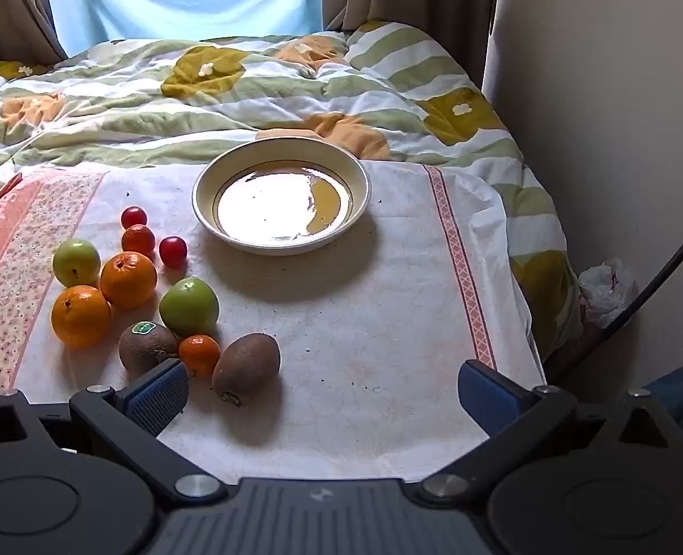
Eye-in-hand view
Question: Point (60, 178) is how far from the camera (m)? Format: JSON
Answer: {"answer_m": 0.518}

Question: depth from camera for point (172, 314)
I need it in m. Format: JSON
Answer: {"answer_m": 0.345}

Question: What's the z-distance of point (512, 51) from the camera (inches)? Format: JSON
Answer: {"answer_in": 46.3}

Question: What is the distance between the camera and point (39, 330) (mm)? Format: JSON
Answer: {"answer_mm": 359}

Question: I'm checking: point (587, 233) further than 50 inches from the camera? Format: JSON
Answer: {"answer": false}

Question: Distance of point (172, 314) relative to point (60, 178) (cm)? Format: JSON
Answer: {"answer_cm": 36.9}

